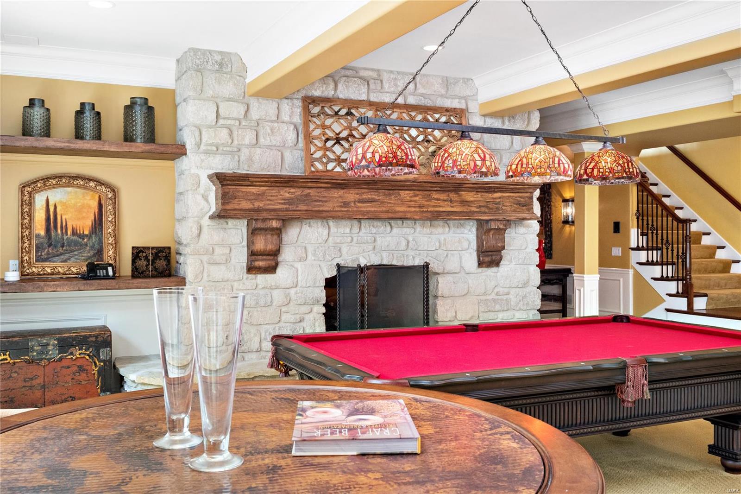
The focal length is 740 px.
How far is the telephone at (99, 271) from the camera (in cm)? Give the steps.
Edge pixels: (78, 275), (115, 275)
Real size across the line of sight ≈ 30.8 cm
Size in the image = 115 − 78 = 37 px
Distance = focal length × real size ÷ size in the image = 740 × 30.8 ÷ 37 = 616.0 cm
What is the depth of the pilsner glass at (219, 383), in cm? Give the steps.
Edge pixels: (216, 292), (215, 472)
Real size across the line of sight ≈ 25.9 cm
Size in the image = √((216 − 215)² + (472 − 292)²) = 180 px
Distance = focal length × real size ÷ size in the image = 740 × 25.9 ÷ 180 = 106.5 cm
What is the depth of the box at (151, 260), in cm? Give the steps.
Edge pixels: (131, 262), (171, 262)
Real size across the line of sight ≈ 34.5 cm
Size in the image = 171 − 131 = 40 px
Distance = focal length × real size ÷ size in the image = 740 × 34.5 ÷ 40 = 638.2 cm
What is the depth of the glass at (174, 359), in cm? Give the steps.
Edge pixels: (177, 287), (177, 448)
Real size across the line of sight ≈ 25.6 cm
Size in the image = 448 − 287 = 161 px
Distance = focal length × real size ÷ size in the image = 740 × 25.6 ÷ 161 = 117.7 cm
